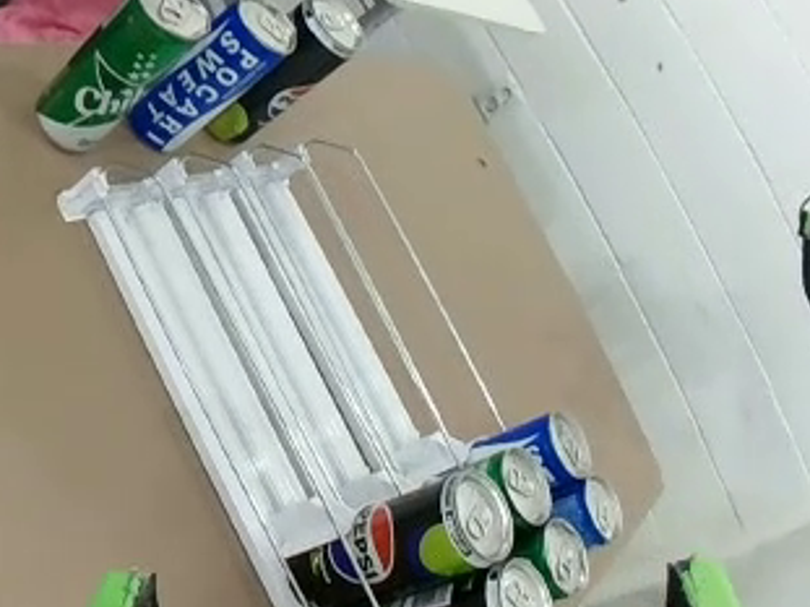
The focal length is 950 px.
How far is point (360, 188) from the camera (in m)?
0.861
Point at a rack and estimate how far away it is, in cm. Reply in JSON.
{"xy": [300, 423], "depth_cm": 64.8}
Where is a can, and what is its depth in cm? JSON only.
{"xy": [160, 19], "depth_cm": 53.7}
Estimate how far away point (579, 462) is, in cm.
62.0
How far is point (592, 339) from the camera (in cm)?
108.0
